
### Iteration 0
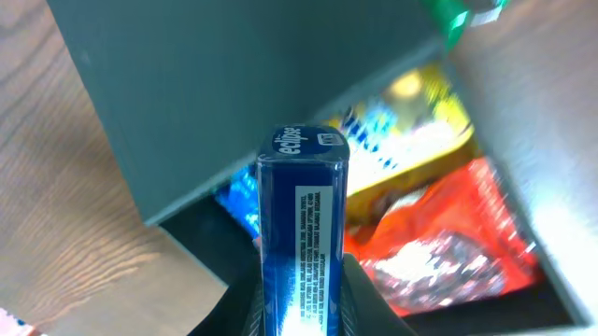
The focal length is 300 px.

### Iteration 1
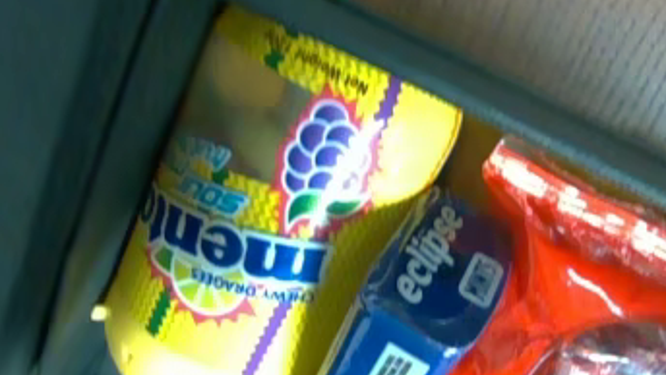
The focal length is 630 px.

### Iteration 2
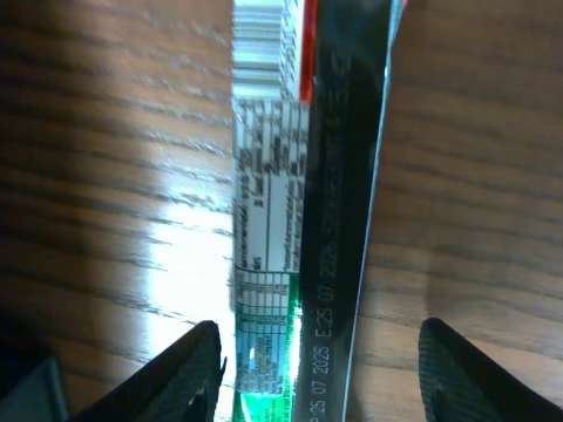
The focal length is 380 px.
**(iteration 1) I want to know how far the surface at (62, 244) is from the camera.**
10 cm

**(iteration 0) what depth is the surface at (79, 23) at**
20 cm

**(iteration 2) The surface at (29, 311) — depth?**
11 cm

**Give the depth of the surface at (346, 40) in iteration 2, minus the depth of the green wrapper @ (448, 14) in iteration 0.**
-9 cm

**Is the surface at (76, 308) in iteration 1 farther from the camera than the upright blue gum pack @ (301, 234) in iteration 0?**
yes

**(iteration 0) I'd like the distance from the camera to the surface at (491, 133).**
20 cm

